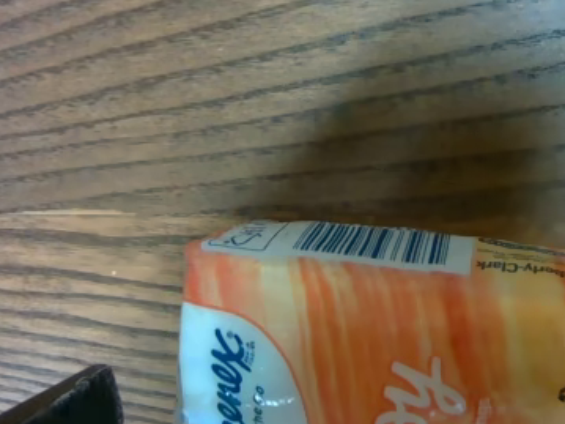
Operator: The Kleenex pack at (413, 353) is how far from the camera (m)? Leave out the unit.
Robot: 0.071
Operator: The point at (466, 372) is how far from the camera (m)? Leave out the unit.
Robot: 0.069
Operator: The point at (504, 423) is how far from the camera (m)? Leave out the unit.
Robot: 0.068
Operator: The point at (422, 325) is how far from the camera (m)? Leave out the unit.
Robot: 0.070
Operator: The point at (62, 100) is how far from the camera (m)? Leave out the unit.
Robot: 0.130
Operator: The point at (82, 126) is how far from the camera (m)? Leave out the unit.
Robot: 0.129
